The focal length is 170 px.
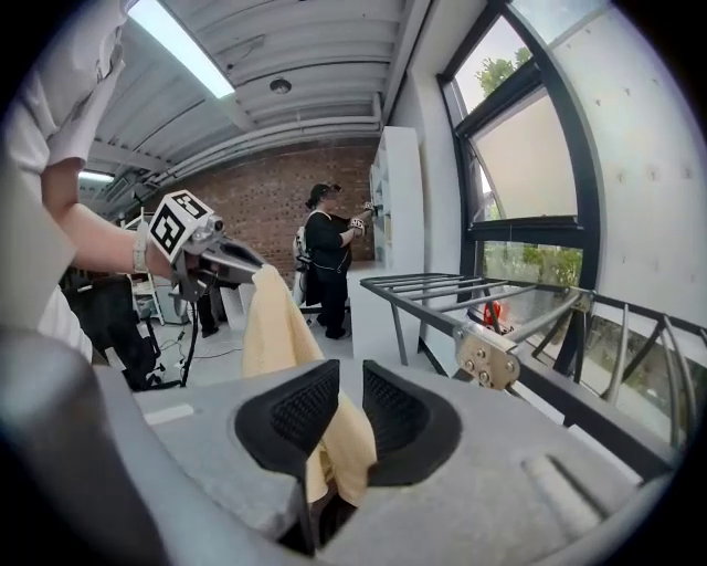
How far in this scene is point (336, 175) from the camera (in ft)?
7.210

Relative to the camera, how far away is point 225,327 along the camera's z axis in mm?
2147

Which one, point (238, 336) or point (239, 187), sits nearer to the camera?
point (238, 336)

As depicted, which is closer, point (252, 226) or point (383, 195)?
point (383, 195)

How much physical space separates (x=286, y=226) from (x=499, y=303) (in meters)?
2.613

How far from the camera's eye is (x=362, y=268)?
1678mm

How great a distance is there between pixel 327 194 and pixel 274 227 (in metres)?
1.286

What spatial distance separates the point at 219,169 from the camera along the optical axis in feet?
7.134

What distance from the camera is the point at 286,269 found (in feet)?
8.130

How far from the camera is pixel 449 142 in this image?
1024 mm

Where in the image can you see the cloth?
[276,331]

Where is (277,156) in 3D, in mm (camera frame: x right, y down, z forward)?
(-1074, -1928, 2154)

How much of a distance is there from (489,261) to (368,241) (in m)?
1.539

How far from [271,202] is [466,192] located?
97.42 inches

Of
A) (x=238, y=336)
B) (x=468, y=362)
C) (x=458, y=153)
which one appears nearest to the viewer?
(x=468, y=362)

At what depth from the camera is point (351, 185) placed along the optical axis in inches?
87.44

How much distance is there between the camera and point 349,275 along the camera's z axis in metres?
1.341

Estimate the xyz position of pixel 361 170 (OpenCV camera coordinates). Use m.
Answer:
(0.209, -1.591, 2.178)
